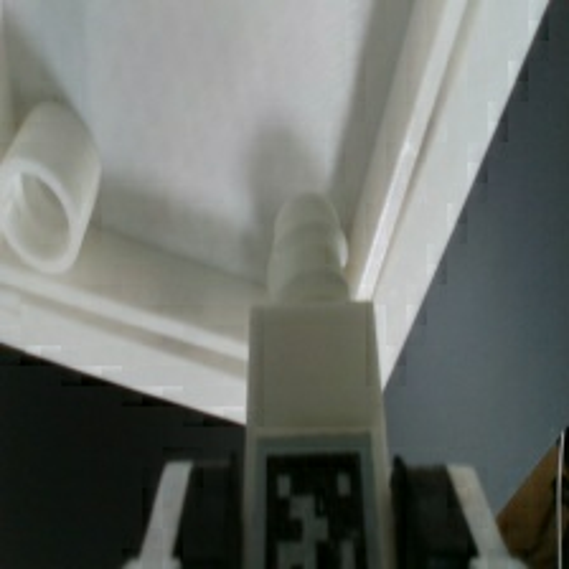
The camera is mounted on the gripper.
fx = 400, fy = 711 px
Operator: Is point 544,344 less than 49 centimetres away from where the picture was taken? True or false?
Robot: True
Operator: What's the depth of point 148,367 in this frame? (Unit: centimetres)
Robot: 18.1
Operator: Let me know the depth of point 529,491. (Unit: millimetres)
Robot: 1546
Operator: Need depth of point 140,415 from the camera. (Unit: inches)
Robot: 9.7
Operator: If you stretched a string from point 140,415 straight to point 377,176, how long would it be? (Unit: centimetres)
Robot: 16.6
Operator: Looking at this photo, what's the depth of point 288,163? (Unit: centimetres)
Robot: 17.2
